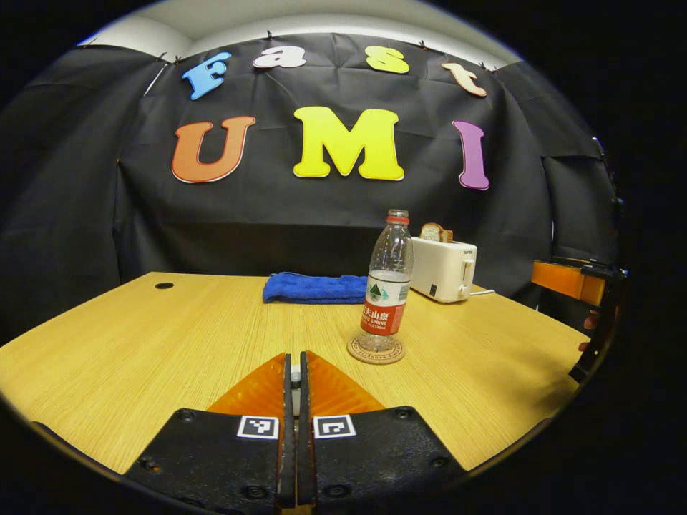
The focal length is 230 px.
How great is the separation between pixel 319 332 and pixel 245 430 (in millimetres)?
327

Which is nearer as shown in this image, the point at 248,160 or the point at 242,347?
the point at 242,347

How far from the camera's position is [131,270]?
574mm

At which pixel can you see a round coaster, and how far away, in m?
(376,352), 0.306 m

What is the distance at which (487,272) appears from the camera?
750mm

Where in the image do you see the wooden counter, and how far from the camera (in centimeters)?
(141,343), 21.6 centimeters

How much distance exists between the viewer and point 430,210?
69.9 cm

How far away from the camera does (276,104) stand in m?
0.62

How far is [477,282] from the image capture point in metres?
0.76

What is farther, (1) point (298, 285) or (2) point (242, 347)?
(1) point (298, 285)

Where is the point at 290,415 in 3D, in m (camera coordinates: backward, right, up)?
(-0.072, -0.018, -0.075)

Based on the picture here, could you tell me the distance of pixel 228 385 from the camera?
19.7 cm

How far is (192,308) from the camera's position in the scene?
38.4 centimetres

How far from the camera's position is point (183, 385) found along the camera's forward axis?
17.0 centimetres

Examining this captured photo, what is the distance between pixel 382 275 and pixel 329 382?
0.637ft

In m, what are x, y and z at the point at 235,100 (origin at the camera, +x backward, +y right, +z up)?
(-0.597, -0.359, 0.688)

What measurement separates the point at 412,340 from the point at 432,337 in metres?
0.04

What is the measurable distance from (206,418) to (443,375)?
11.66 inches
